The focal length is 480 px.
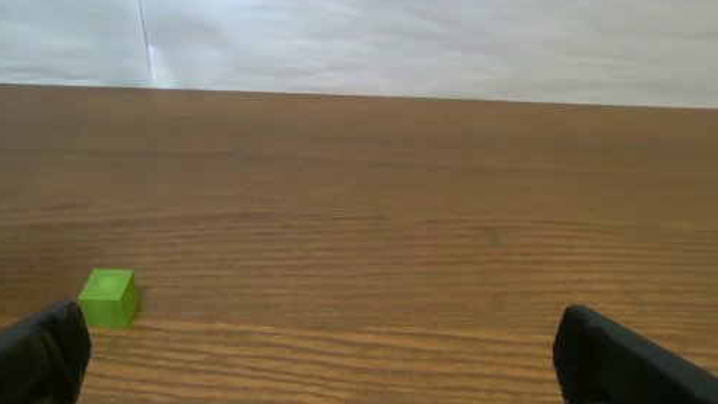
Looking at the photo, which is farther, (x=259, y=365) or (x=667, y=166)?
(x=667, y=166)

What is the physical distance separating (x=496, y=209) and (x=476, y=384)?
189 millimetres

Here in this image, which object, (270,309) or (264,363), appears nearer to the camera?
(264,363)

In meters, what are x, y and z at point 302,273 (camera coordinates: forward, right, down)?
(0.353, -0.042, 0.053)

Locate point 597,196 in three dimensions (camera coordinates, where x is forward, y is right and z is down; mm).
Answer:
(470, 224, -6)

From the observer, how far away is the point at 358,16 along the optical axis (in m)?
0.570

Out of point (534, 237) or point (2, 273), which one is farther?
point (534, 237)

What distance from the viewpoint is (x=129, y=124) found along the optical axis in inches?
20.51

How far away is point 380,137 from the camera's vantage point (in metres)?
0.535

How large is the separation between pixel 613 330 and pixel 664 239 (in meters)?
0.391

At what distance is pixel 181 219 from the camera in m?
0.393

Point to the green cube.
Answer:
(108, 298)

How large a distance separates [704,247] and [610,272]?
0.326 ft

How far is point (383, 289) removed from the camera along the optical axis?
346mm

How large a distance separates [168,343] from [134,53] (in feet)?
1.429

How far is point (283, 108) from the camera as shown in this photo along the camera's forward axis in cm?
58.3

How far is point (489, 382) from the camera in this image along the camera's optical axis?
0.956ft

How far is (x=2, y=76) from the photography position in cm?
59.0
